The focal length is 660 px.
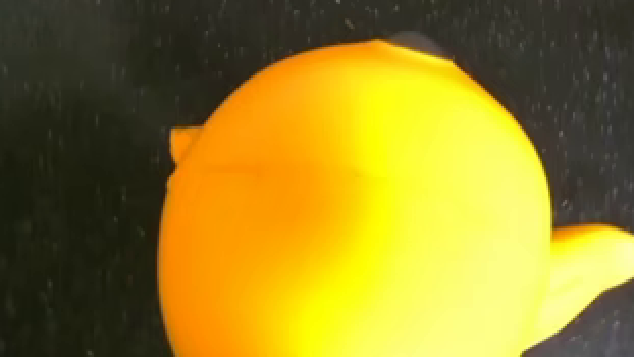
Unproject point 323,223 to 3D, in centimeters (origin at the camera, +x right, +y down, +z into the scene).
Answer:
(0.1, 0.4, 6.6)

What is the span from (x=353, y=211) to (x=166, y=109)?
0.505 feet

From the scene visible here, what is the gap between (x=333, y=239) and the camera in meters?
0.066

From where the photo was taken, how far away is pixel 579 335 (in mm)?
192

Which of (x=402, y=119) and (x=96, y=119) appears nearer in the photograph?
(x=402, y=119)

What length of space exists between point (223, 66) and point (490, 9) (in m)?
0.089

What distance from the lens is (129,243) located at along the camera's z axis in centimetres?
19.9

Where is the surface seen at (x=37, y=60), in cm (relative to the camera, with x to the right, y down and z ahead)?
(-9.1, -3.9, 21.3)

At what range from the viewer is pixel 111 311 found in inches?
7.68

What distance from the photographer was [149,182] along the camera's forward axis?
204 mm

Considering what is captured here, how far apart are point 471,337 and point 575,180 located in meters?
0.150

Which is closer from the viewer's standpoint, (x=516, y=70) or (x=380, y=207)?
(x=380, y=207)

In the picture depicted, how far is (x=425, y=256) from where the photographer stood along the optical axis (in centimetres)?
6.6

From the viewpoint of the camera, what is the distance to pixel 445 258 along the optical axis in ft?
0.218

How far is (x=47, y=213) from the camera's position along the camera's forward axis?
0.663 ft

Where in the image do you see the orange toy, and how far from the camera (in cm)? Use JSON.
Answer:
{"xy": [359, 276], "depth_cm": 6.5}

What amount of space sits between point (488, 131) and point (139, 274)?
148mm
